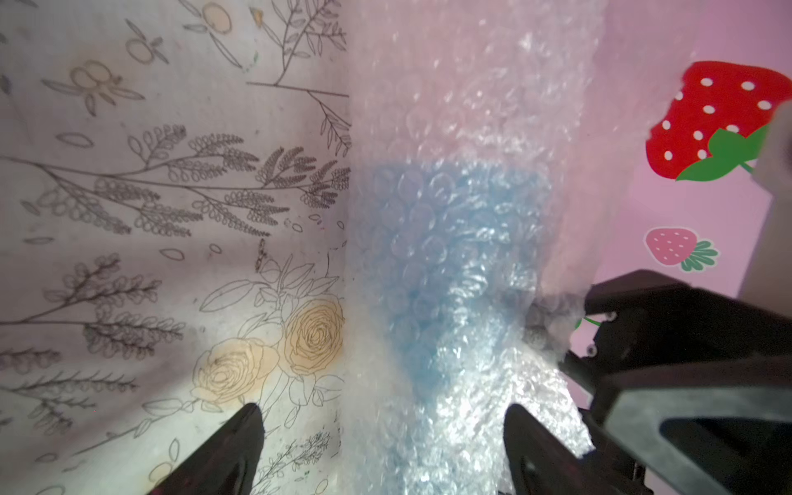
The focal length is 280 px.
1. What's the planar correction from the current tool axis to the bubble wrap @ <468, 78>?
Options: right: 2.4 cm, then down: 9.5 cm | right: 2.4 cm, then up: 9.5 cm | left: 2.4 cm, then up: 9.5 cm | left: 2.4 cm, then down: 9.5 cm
right: 2.4 cm, then up: 9.5 cm
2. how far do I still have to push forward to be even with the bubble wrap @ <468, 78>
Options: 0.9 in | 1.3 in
1.3 in
